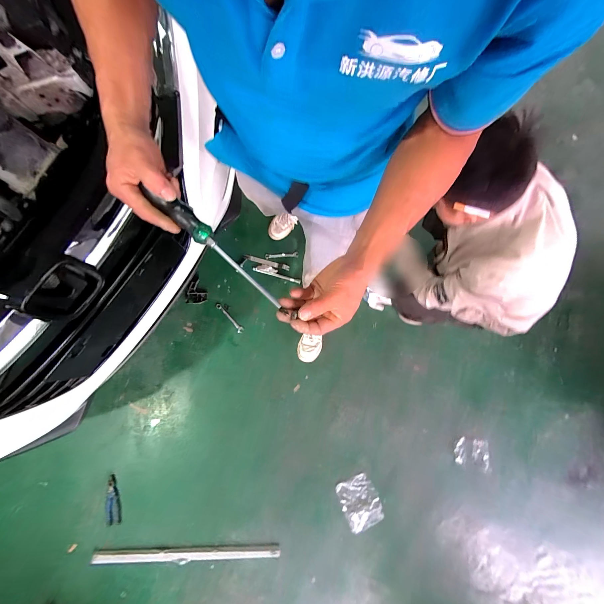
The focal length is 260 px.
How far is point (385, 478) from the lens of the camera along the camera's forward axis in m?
1.194

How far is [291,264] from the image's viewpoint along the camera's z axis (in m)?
1.369

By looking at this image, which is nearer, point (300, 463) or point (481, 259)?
point (481, 259)

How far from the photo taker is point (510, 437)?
4.076ft

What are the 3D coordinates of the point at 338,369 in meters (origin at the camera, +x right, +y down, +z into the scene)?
(0.182, 0.331, 1.306)

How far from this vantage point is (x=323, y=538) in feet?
3.798

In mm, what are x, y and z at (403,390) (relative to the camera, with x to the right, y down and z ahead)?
(487, 426, 1271)

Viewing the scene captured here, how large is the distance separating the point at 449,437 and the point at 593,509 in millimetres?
685

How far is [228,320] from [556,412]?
1632 mm

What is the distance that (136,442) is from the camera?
1192mm

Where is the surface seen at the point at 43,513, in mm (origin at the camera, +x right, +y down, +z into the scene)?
(-1056, 866, 1080)

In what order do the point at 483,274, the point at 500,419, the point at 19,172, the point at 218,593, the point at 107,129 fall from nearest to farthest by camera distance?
the point at 107,129 < the point at 19,172 < the point at 483,274 < the point at 218,593 < the point at 500,419

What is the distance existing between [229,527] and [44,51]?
64.05 inches

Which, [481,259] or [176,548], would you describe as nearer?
[481,259]

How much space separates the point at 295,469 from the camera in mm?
1221

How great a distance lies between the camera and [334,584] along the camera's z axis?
1132 mm

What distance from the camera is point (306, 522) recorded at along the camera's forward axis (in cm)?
116.3

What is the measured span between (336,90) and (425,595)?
1.800 metres

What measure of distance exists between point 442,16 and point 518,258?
24.14 inches

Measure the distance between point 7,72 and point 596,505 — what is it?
245.8cm

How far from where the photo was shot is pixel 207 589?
1.096 meters

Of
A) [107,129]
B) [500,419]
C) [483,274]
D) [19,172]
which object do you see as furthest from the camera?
[500,419]

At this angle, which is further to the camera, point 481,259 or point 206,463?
point 206,463
